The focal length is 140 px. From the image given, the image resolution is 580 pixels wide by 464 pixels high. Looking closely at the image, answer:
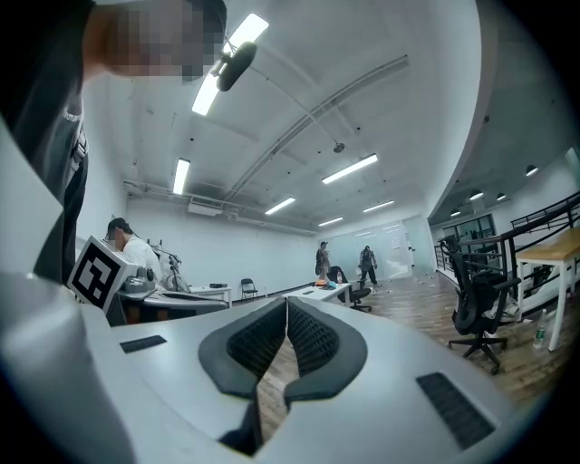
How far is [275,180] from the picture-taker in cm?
410.1

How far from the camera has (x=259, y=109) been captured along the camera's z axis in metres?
1.779

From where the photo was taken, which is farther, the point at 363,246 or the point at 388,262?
the point at 363,246

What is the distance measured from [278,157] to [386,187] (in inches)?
181.87

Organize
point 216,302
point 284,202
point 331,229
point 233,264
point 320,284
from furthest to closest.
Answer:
point 331,229 → point 233,264 → point 284,202 → point 320,284 → point 216,302

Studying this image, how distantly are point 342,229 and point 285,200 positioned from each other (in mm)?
4121

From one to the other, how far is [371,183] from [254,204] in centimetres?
455.0

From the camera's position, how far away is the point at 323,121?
225.3 centimetres

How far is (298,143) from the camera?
280.3 cm

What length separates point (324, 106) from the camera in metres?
1.758

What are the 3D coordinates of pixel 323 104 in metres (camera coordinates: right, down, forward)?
(0.559, -1.942, 1.652)

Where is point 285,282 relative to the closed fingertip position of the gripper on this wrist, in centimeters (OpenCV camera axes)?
(-11.6, 220.4, 558.8)

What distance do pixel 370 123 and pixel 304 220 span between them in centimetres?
480.6

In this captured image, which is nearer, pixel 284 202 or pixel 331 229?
pixel 284 202

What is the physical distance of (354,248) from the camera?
6025mm

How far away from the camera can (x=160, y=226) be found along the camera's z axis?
3.205m

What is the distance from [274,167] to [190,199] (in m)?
2.471

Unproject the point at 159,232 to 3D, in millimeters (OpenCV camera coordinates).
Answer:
(-3740, 73, 3159)

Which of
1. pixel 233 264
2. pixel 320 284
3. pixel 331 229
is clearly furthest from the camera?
pixel 331 229

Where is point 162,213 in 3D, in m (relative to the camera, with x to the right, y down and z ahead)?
(-3.787, -0.502, 3.292)

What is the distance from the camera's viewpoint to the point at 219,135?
83.42 inches

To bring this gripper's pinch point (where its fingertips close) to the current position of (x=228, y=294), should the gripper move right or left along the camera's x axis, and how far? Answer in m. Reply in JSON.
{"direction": "left", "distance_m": 1.243}

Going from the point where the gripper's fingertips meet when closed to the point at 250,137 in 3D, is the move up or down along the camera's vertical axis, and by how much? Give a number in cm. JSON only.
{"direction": "up", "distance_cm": 183.6}

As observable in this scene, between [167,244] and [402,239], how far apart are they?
27.219 feet

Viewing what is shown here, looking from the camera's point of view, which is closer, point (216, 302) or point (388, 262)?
point (216, 302)

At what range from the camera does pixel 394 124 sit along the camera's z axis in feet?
6.906

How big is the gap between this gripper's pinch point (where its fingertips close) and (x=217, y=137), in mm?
3037
